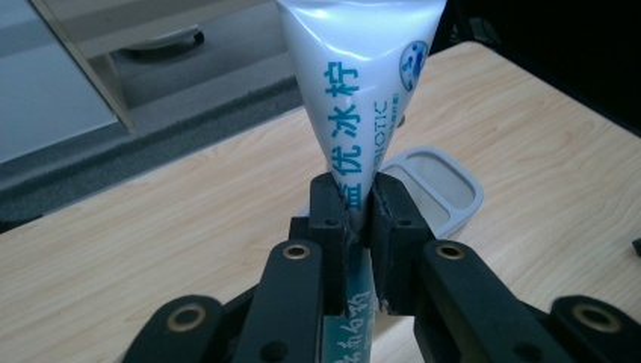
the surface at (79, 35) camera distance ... 1.076 m
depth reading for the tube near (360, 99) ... 0.078 m
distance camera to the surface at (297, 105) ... 1.393 m
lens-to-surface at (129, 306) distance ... 0.333 m
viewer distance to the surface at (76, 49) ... 1.087 m
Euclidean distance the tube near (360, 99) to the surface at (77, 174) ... 1.507 m
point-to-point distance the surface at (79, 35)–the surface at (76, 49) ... 0.046 m
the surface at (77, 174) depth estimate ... 1.252 m
